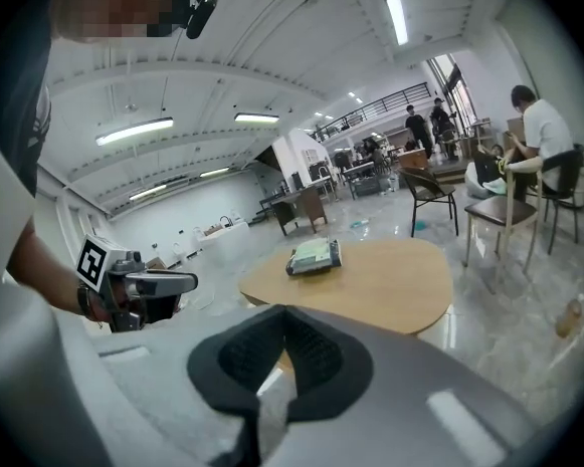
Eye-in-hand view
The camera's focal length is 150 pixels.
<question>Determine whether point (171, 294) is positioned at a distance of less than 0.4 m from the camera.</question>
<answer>yep</answer>
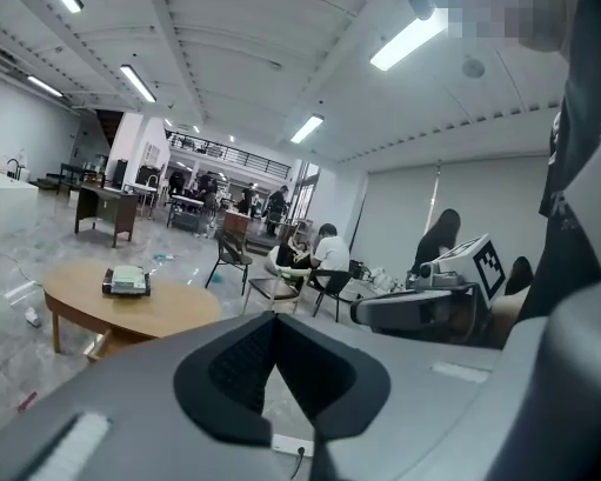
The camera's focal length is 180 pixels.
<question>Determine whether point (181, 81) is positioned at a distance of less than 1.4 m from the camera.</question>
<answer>nope</answer>
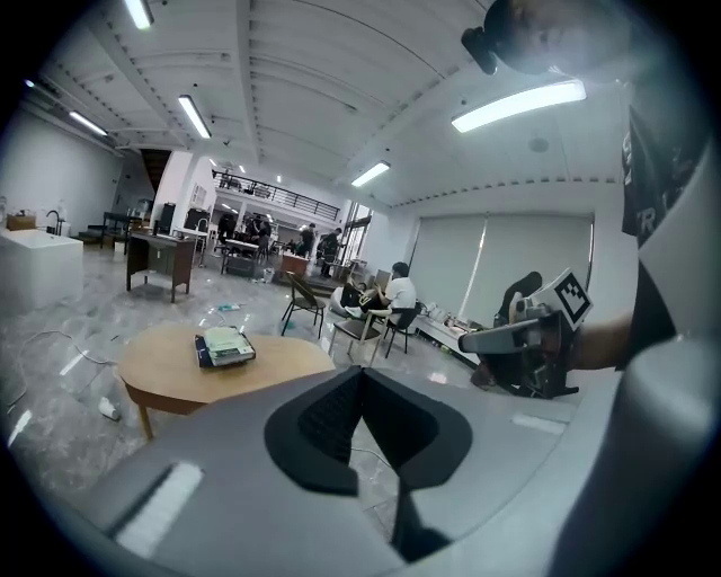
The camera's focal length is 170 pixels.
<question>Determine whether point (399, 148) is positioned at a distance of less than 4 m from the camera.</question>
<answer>yep</answer>
